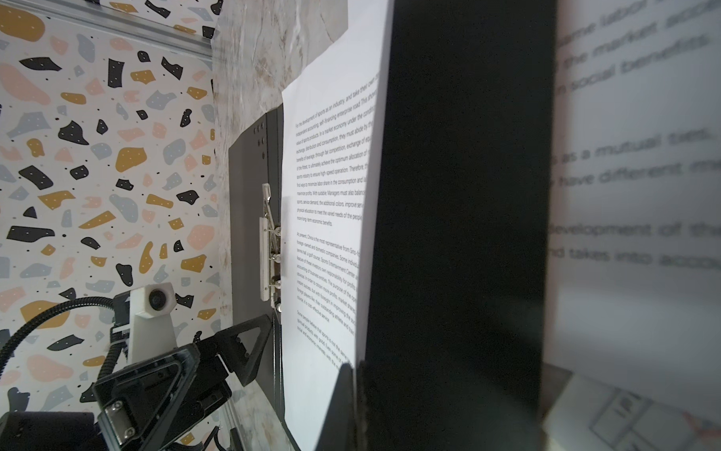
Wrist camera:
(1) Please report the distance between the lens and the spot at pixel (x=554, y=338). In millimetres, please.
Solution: That's 80 millimeters.
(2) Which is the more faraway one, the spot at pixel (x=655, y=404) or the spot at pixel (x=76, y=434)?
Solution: Looks like the spot at pixel (x=76, y=434).
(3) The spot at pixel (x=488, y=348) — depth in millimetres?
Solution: 96 millimeters, roughly.
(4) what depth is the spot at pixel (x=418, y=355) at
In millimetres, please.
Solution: It's about 123 millimeters away.
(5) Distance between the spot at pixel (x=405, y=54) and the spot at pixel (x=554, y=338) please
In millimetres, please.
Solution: Around 115 millimeters, point to point.
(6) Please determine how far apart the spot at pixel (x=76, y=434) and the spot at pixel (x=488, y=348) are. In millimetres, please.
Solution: About 353 millimeters.
